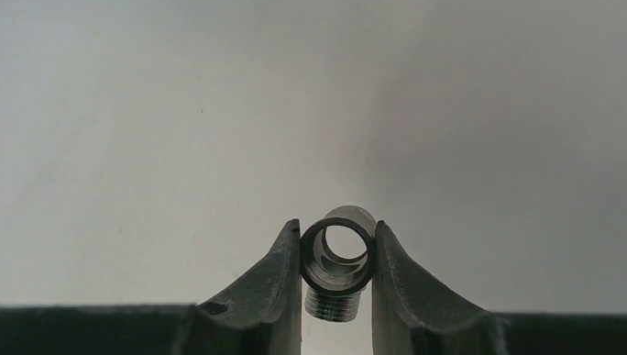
Checking the surface at 38,233 against the small grey metal threaded fitting at pixel 331,304, the one with less depth is the small grey metal threaded fitting at pixel 331,304.
Looking at the surface at 542,169 and the surface at 28,227, what sits nearer the lens is the surface at 542,169.
Looking at the surface at 73,23 and the surface at 577,168, the camera sits closer to the surface at 577,168.
As far as I can tell, the surface at 491,251 is 181 millimetres from the camera.
The surface at 491,251 and the surface at 577,168 are 56 millimetres apart.
As the crow flies, the surface at 542,169 to the small grey metal threaded fitting at pixel 331,304 is 121 millimetres.
